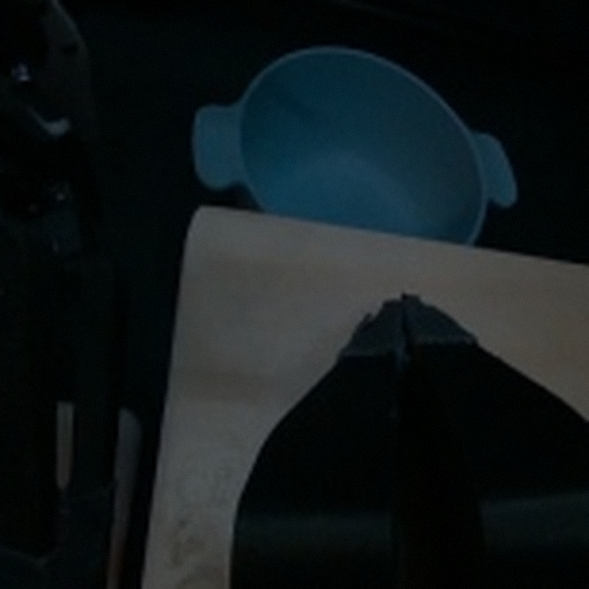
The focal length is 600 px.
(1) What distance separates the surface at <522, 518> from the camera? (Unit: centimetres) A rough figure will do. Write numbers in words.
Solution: Seven centimetres.
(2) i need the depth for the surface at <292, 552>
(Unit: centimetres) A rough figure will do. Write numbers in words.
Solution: Seven centimetres.
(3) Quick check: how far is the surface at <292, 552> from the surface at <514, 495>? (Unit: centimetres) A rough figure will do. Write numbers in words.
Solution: Three centimetres.
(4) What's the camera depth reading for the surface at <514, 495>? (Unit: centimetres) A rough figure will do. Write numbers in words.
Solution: Seven centimetres.
